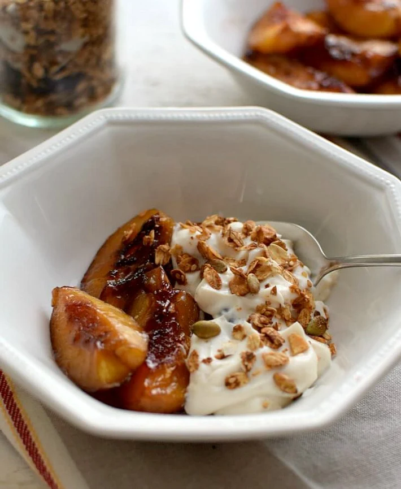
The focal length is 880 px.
depth to the roasted peach wedge near (x=163, y=347)	13.8 inches
farther from camera (the pumpkin seed near (x=206, y=329) vs point (x=323, y=228))	point (x=323, y=228)
nearest to cam (point (x=184, y=288)|point (x=122, y=342))	point (x=122, y=342)
point (x=380, y=310) z distance from camera	14.5 inches
